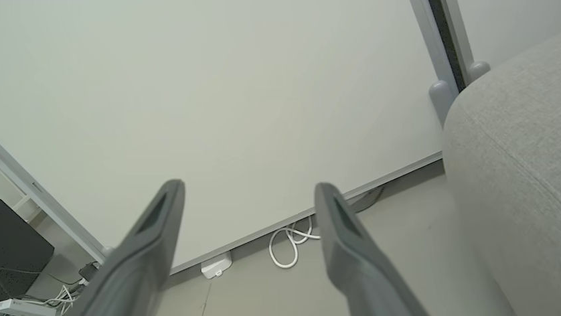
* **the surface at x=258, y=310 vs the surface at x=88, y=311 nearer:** The surface at x=88, y=311.
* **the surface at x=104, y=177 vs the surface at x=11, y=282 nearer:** The surface at x=104, y=177.
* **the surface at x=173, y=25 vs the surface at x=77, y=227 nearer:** The surface at x=173, y=25.
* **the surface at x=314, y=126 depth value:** 29.8 inches.
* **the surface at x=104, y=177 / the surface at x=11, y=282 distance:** 55.7 inches.
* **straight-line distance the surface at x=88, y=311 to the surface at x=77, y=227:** 39.7 inches.
